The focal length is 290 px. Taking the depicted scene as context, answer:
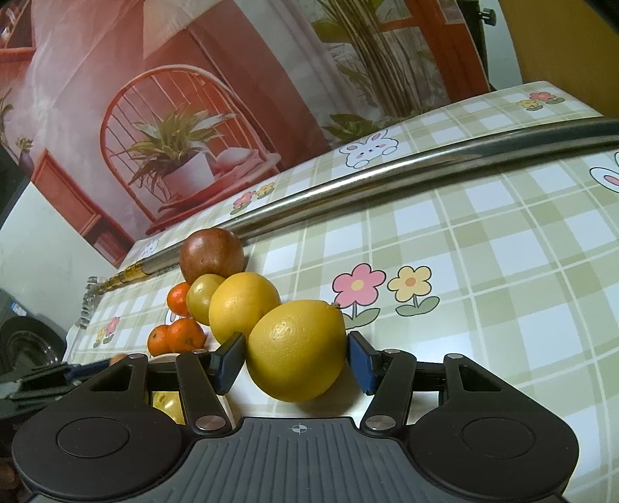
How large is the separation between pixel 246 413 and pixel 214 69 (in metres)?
0.579

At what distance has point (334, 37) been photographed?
399 mm

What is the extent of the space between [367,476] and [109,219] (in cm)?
92.9

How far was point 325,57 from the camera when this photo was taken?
0.433 meters

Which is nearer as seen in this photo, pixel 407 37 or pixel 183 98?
pixel 407 37

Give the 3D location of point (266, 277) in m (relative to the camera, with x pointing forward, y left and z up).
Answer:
(0.269, 0.028, -0.006)

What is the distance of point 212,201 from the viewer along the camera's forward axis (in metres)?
0.701

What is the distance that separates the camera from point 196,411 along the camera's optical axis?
0.198ft

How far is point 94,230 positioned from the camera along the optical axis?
2.524 feet

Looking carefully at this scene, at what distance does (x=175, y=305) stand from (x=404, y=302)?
0.718 ft

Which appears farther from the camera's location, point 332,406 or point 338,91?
point 338,91

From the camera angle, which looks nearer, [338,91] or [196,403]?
[196,403]

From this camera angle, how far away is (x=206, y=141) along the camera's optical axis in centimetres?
57.9

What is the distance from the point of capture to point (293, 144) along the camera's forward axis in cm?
58.3

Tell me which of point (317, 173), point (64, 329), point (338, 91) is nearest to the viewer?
point (317, 173)

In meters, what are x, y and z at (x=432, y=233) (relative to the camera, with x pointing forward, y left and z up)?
(0.195, -0.099, 0.027)

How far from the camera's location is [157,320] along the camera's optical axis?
13.00 inches

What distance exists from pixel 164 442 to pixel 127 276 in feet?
1.612

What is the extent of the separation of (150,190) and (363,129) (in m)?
0.548

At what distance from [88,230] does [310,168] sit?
0.805 metres

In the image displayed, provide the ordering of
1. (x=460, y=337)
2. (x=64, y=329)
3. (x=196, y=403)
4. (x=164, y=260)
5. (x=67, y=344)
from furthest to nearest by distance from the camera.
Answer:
(x=64, y=329) > (x=67, y=344) > (x=164, y=260) > (x=460, y=337) > (x=196, y=403)

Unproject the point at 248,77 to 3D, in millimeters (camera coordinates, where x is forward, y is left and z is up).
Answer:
(470, 95, 378)

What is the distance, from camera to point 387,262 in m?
0.203
